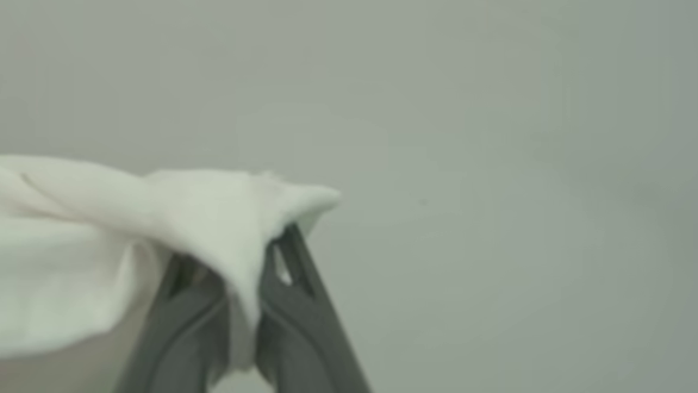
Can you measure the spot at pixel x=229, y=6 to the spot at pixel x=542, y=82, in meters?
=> Around 0.246 meters, point to point.
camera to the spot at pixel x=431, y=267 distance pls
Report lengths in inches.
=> Around 20.4 inches.
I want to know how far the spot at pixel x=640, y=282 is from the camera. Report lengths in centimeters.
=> Roughly 56.3 centimeters.
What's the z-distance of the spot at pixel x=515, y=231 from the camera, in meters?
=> The camera is 0.521 meters from the spot at pixel x=515, y=231.
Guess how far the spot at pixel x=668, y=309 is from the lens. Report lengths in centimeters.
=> I'd say 57.9 centimeters.
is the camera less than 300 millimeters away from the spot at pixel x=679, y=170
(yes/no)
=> No
